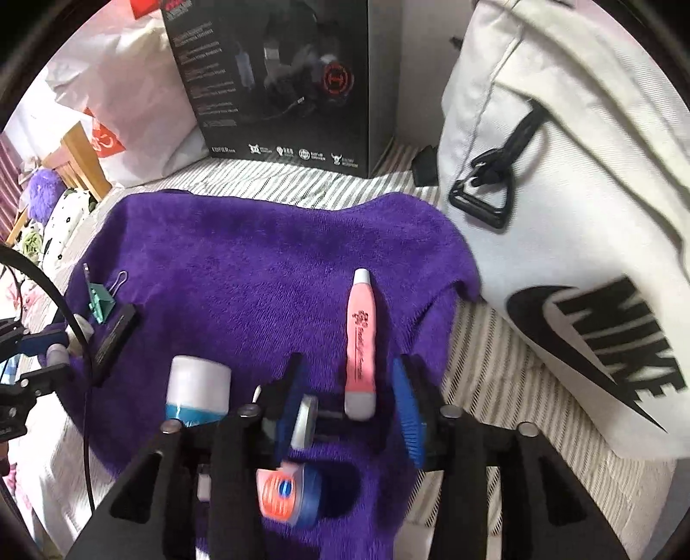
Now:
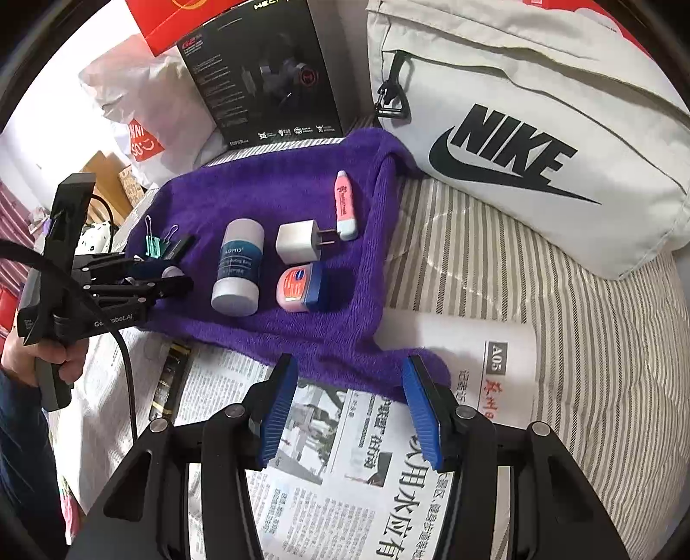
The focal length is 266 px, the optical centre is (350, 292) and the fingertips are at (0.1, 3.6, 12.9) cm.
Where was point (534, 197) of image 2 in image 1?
[612, 404]
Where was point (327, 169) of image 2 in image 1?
[338, 256]
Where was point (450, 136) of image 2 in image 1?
[558, 295]
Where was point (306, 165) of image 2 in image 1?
[307, 242]
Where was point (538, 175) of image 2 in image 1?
[633, 391]
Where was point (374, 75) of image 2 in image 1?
[459, 119]
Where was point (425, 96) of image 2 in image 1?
[556, 212]
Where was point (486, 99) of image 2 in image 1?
[642, 275]
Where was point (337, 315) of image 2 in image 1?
[340, 523]
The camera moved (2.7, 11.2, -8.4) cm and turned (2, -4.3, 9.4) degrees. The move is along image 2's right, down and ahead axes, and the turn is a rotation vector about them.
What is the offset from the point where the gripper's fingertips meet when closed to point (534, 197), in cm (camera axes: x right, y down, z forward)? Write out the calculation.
In image 1: (612, 404)
Lens distortion: too large to triangulate
Depth ≈ 15.5 cm
Right of the camera ≈ 13.8 cm
Down from the camera ≈ -7.2 cm
From the fingertips = (right, down, depth) - fingertips = (13.8, -7.2, 15.5) - (0.1, 3.6, 12.9) = (13.7, -10.8, 2.6) cm
Between the fingers? no
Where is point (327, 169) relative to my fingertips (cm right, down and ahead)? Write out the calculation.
In image 1: (338, 256)
Lens distortion: too large to triangulate
Depth ≈ 25.3 cm
Right of the camera ≈ -2.5 cm
Down from the camera ≈ -12.7 cm
From the fingertips = (right, down, depth) - fingertips = (-2.5, -12.7, 25.3) - (0.1, 3.6, 12.9) = (-2.6, -16.3, 12.4) cm
Between the fingers? no
